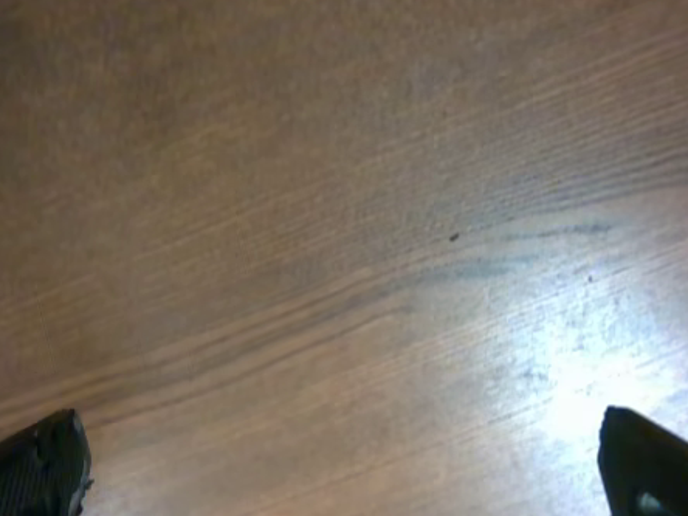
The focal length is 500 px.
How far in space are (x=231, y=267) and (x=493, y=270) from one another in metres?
0.115

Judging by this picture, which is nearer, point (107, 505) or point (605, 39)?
point (605, 39)

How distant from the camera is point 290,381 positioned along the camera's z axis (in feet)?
0.755

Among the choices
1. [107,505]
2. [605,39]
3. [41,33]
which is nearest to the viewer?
[41,33]

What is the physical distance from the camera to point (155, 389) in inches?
8.82

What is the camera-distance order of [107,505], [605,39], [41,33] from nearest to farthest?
[41,33], [605,39], [107,505]

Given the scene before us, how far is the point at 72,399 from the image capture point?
0.726ft

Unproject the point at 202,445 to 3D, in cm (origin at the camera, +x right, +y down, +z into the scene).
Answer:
(-6.7, 8.8, 23.5)

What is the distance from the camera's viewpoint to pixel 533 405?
0.248m

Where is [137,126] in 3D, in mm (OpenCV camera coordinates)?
(-80, -51, 192)

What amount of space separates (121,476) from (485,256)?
0.198m

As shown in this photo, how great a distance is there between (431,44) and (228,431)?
0.626 ft

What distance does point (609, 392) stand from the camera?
0.251 m

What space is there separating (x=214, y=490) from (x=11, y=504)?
18.7cm

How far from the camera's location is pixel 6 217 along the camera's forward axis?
19.6cm

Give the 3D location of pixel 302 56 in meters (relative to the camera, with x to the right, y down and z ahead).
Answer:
(-0.016, -0.077, 0.191)

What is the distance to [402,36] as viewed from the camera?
0.193 metres

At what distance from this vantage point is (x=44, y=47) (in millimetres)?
180

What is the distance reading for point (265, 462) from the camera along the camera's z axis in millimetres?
241

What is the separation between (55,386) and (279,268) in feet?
0.373

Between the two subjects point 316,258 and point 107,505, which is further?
point 107,505

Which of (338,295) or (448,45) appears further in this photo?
(338,295)

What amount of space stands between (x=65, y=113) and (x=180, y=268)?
74mm
